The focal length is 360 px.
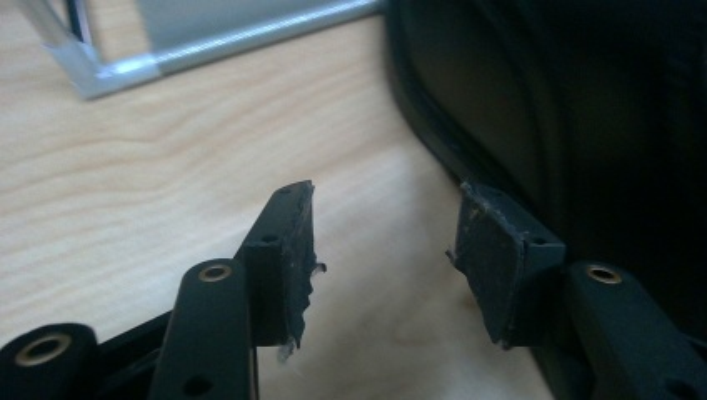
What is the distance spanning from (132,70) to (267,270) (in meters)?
0.15

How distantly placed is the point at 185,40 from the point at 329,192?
0.369ft

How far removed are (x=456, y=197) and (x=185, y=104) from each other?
128mm

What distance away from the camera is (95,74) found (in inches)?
6.42

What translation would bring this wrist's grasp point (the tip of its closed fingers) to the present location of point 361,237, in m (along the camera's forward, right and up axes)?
(0.027, -0.007, -0.008)

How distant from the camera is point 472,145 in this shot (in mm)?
142

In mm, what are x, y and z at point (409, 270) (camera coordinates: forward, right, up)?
(136, 22, -27)

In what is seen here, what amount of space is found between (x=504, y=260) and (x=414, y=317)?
2.35 inches

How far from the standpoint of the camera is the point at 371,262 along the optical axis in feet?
0.45

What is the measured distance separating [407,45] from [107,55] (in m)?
0.15

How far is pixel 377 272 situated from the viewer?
0.14 m

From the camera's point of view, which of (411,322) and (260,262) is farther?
(411,322)

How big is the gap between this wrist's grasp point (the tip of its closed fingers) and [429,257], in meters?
0.04

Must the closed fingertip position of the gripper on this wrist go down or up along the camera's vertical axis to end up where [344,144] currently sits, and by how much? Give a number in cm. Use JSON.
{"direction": "up", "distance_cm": 3.1}

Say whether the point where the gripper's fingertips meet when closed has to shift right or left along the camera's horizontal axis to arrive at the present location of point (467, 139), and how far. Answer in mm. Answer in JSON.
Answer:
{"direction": "right", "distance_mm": 36}

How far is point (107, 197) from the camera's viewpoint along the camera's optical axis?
0.468 ft

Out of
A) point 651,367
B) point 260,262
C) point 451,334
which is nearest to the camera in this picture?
point 651,367

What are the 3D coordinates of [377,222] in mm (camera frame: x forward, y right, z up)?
(143, 10, -9)

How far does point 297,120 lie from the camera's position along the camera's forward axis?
0.16 m

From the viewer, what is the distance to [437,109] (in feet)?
0.51

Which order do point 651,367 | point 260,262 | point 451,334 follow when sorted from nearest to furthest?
1. point 651,367
2. point 260,262
3. point 451,334

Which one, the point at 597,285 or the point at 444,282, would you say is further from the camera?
the point at 444,282

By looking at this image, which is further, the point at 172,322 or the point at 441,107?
the point at 441,107

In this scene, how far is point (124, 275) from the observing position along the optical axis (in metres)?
0.13

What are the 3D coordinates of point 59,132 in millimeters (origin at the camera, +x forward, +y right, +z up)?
(156, -128, 29)

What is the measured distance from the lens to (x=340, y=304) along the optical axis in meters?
0.13
